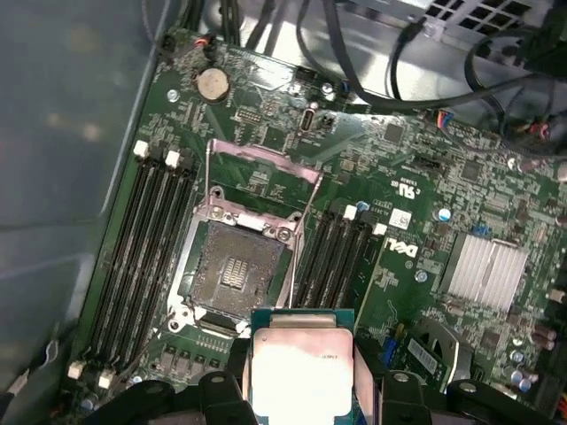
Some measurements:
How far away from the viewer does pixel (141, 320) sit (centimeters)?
Depth: 23.8 cm.
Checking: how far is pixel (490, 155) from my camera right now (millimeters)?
It's about 238 mm away.
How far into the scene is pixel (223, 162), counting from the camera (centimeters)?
Pixel (223, 162) sits about 23.6 cm away.
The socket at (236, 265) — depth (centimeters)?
23.3 cm or so.
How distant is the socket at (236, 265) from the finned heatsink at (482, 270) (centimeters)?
Close to 16.2 cm.
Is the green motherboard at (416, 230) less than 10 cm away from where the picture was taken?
No.
